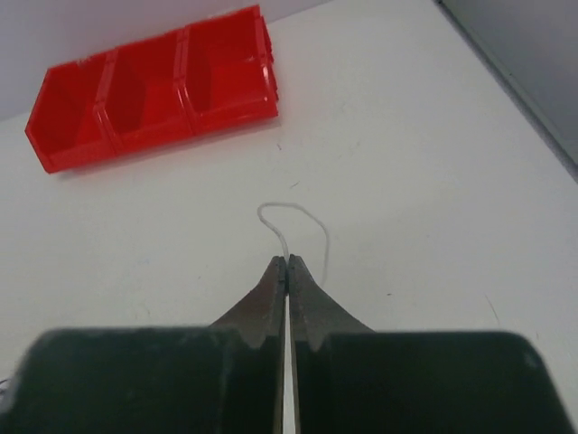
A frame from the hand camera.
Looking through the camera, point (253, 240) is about 415 millimetres away.
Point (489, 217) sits 365 millimetres from the camera.
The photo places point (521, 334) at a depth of 309 millimetres.
